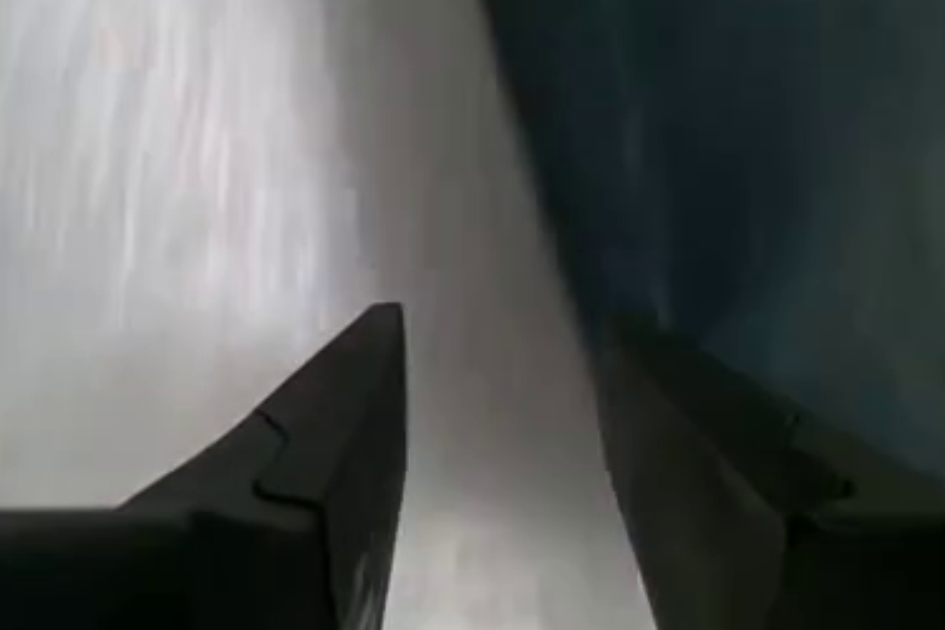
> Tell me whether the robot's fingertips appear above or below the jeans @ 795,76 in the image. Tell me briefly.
In the image, the robot's fingertips are below the jeans @ 795,76.
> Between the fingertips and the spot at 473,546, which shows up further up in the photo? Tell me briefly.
In the photo, the fingertips appear further up.
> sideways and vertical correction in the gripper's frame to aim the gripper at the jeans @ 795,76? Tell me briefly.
The gripper should go 6.6 centimetres right and 2.1 centimetres up.
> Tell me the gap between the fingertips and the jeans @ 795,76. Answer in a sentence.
Distance from the claw tips to the jeans @ 795,76 is estimated at 9.8 centimetres.
